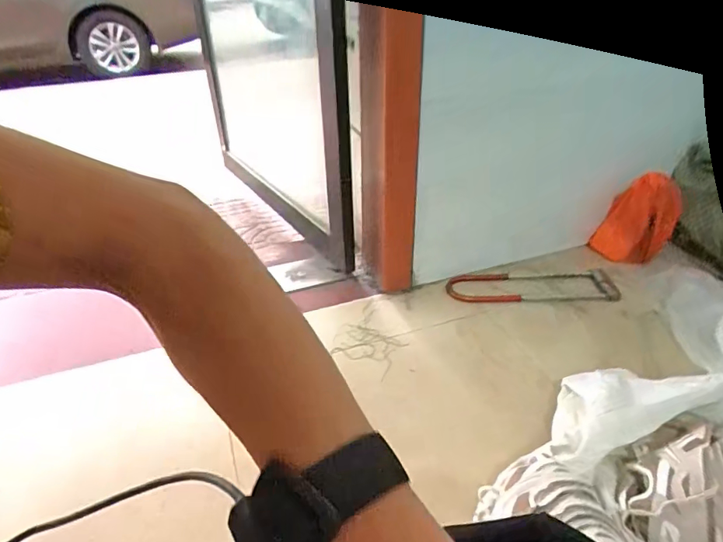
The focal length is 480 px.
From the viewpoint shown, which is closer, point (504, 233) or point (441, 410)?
point (441, 410)

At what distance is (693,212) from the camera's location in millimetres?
1092

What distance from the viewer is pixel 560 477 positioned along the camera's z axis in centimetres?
60.1

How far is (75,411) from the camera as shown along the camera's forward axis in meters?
0.938

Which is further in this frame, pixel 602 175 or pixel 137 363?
pixel 602 175

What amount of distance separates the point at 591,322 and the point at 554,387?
0.315 meters

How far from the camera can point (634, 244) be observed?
1.208 metres

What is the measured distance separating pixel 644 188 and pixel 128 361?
1241 millimetres

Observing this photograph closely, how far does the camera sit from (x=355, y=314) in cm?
110.1

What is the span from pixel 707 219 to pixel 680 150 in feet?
0.802

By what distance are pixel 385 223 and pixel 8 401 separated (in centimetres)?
90.4

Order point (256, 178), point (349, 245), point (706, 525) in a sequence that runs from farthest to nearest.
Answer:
point (256, 178) > point (349, 245) > point (706, 525)

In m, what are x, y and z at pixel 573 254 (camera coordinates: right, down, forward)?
(0.573, -0.045, 1.286)

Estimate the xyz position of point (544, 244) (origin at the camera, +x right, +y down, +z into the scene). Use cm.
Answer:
(51.4, -7.5, 133.4)

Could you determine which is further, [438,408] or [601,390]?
[438,408]

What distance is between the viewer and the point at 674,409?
68.6 centimetres

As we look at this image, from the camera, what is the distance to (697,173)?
1212mm

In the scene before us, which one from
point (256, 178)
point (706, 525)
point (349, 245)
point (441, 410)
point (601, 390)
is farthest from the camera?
point (256, 178)

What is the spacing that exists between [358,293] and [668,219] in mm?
770

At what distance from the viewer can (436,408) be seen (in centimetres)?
86.9

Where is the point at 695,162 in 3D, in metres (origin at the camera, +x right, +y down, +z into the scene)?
(0.857, -0.278, 1.220)

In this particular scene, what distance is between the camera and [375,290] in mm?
1158

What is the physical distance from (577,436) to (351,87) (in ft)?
2.448
